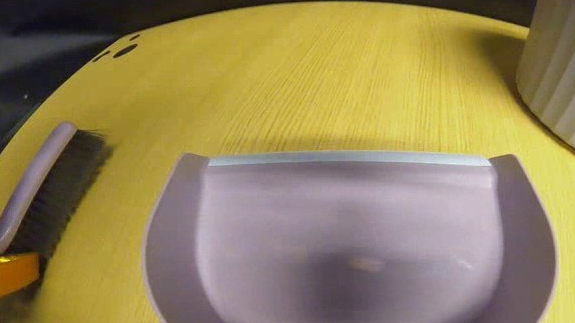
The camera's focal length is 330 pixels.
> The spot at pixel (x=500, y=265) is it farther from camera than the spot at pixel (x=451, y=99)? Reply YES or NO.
NO
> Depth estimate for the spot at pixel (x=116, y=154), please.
29.2cm
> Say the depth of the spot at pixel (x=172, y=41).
49.5cm
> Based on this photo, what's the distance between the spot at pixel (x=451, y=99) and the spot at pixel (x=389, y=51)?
11.5cm
